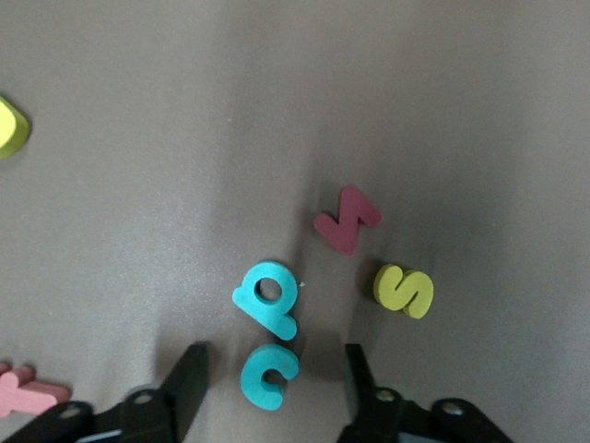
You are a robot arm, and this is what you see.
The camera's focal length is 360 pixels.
(1) How far is the spot at <353, 317> from me, looking through this camera (meters)?
Solution: 0.157 metres
(2) Give me the depth of the spot at <445, 197>. In meters, please.
Solution: 0.162 metres
(3) From the viewpoint of this shot, is the spot at <506, 98> under 0.1 metres away?
Solution: No
(4) Let me know the depth of the spot at <370, 282>. In meters, please.
Solution: 0.158 metres
(5) The spot at <353, 317> and the spot at <216, 342>: distance (meters)?
Solution: 0.060 metres
(6) What's the camera's distance to the spot at <512, 134> (meters)?
Solution: 0.166 metres
(7) From the spot at <370, 282>, how far is the spot at <88, 140> (meters)?
Solution: 0.137 metres
(8) Give the depth of the spot at <88, 140> relative to the camera. In meters, please.
Solution: 0.153 metres
